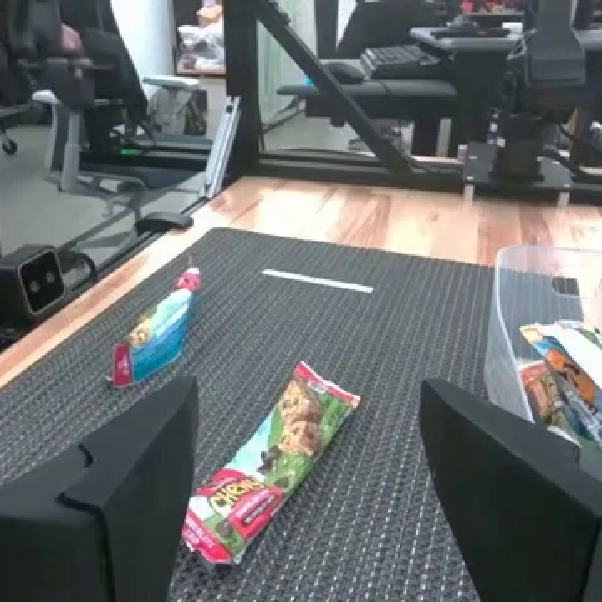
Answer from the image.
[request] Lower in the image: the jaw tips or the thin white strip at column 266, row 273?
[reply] the jaw tips
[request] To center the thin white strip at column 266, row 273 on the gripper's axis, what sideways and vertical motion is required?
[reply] left by 0.3 in; down by 3.7 in
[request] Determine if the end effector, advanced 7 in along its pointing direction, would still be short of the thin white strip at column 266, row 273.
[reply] yes
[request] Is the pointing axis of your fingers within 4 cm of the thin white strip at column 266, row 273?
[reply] no
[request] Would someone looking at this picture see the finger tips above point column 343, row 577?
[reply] yes
